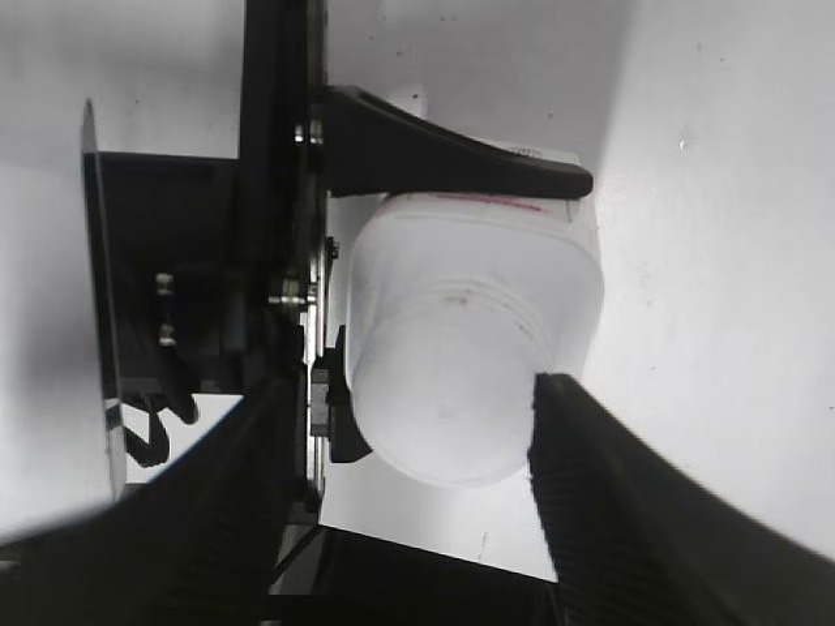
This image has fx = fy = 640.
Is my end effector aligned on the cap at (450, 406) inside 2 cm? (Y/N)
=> Y
